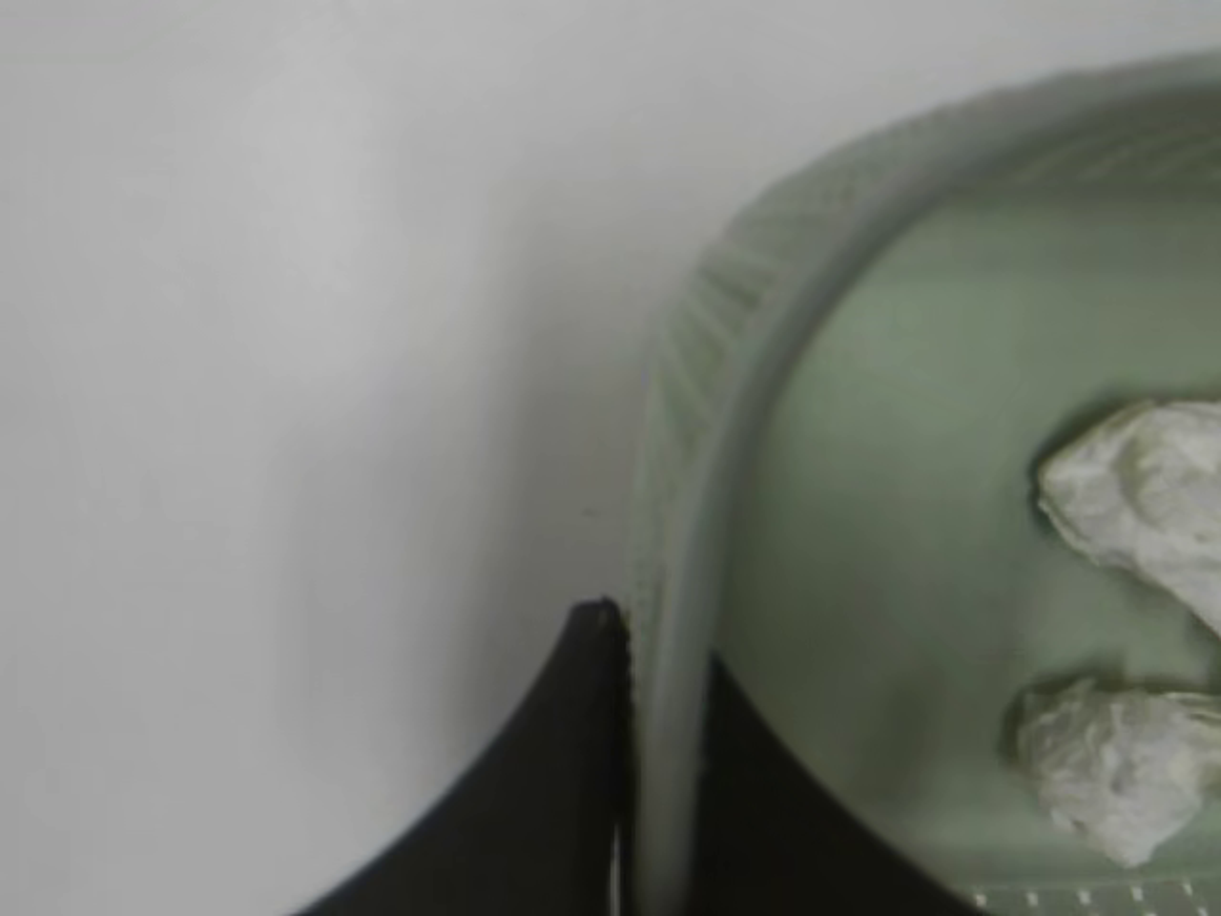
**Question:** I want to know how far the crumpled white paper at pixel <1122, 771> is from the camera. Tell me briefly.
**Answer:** 0.189 meters, roughly.

